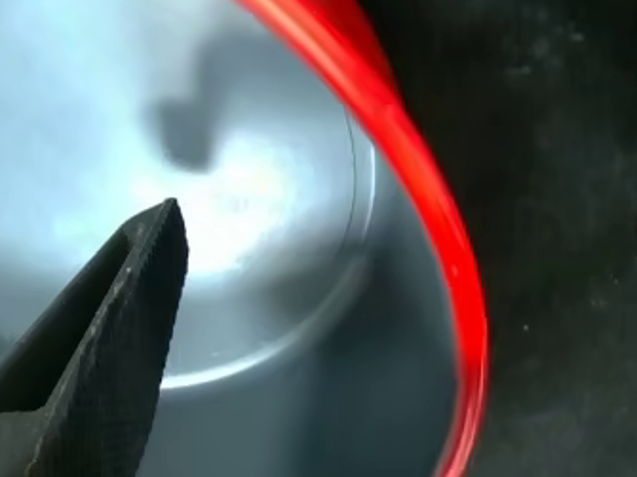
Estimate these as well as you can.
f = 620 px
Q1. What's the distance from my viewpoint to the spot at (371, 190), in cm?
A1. 13.5 cm

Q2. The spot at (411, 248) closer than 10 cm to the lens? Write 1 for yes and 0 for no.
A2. 0

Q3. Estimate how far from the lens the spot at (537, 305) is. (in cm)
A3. 15.4 cm

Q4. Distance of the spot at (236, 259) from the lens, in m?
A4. 0.148 m

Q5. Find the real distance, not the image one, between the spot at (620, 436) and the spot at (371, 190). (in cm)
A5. 11.9 cm

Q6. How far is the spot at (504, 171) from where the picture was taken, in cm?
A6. 13.4 cm

